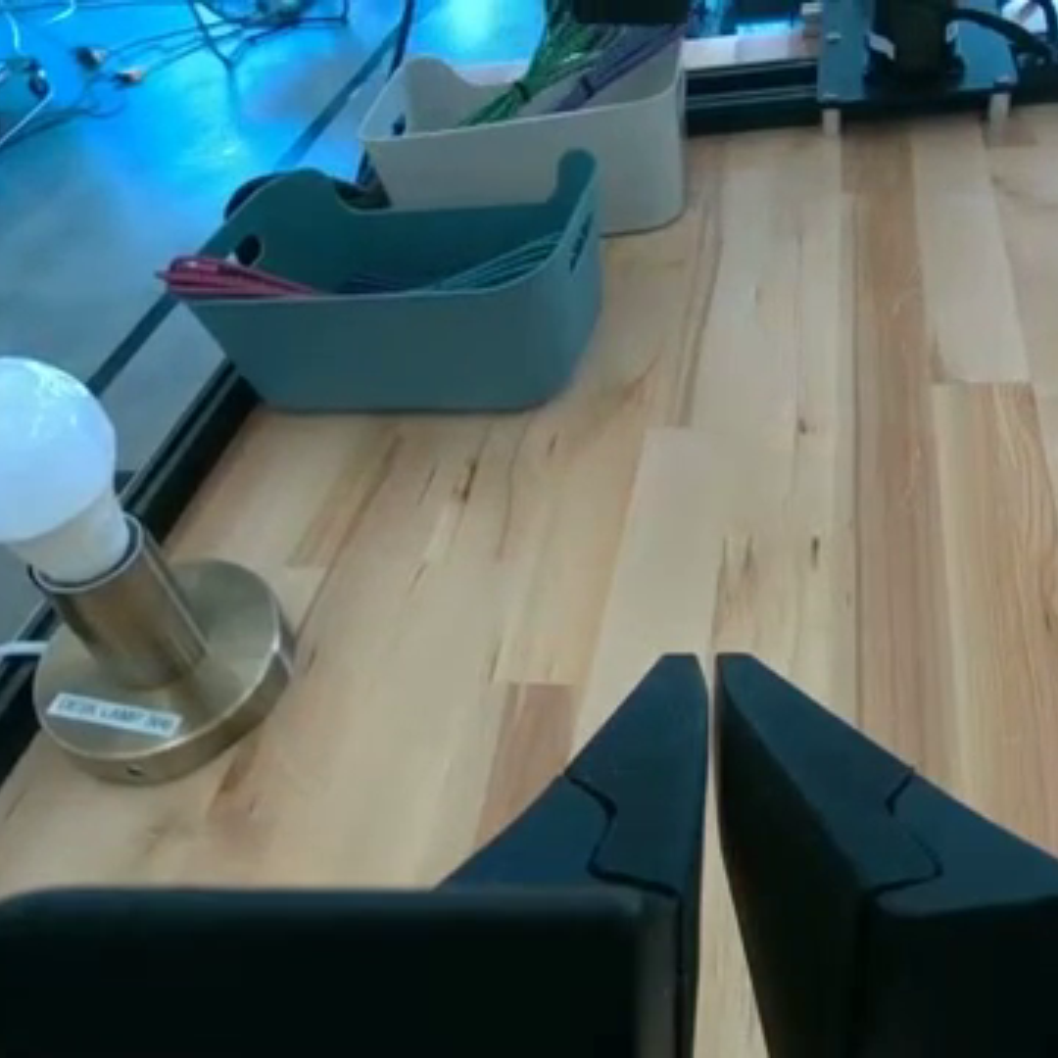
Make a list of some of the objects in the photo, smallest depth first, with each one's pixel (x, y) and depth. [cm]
teal plastic bin: [518, 342]; 45.3 cm
white plastic bin: [412, 139]; 54.6 cm

